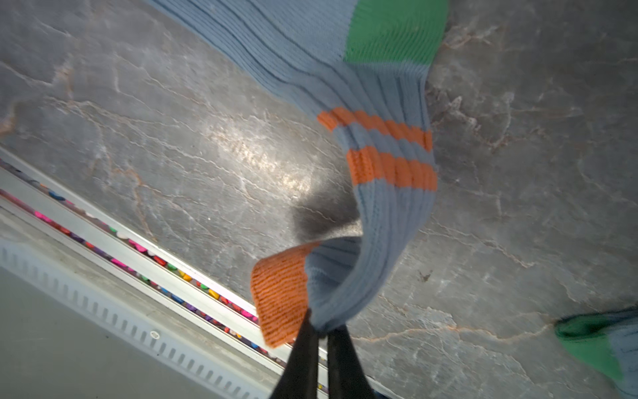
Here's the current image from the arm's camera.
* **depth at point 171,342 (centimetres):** 21.7
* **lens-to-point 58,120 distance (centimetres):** 15.9
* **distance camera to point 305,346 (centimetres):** 7.5
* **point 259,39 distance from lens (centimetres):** 12.2
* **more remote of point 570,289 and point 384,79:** point 570,289
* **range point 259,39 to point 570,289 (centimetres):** 23.9
